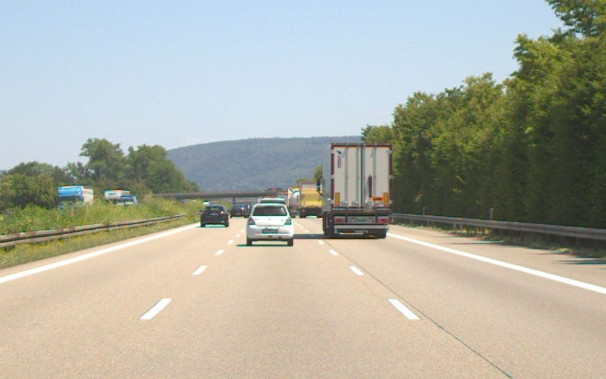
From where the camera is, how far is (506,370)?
19592 millimetres

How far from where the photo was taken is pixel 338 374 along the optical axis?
19208 millimetres

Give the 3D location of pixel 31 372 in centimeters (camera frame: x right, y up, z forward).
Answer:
(-239, -160, 1915)

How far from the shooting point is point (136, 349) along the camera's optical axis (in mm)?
22225

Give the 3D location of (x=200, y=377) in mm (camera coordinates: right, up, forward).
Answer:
(-876, -1599, 18583)

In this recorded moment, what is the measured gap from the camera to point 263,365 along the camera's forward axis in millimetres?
20028

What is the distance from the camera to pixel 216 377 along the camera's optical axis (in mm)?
18665

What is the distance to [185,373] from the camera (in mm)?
19236

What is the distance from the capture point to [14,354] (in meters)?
21.1

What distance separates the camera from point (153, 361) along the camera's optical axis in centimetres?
2035

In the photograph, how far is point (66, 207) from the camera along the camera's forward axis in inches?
3030
